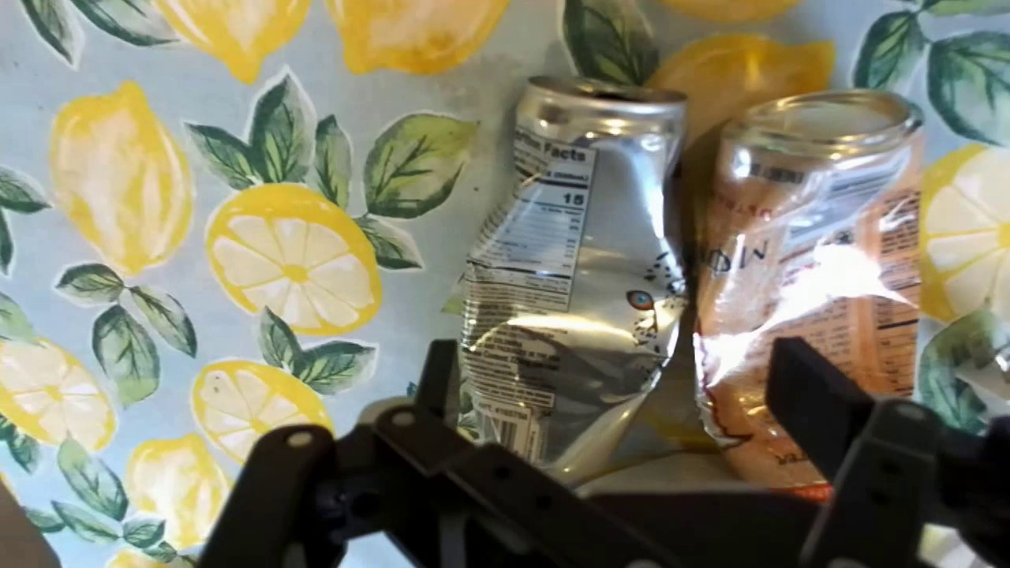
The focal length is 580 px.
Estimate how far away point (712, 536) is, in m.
0.09
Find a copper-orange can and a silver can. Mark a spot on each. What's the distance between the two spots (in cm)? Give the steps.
Copper-orange can: at (805, 229), depth ≈ 19.0 cm
Silver can: at (568, 237), depth ≈ 19.9 cm
Offset across the image ≈ 7.7 cm
Depth offset = 19.9 − 19.0 = 0.9 cm
Distance = √(offset across the image² + depth offset²) = √(7.7² + 0.9²) = 7.8 cm
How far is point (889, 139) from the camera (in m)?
0.17
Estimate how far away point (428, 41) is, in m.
0.22
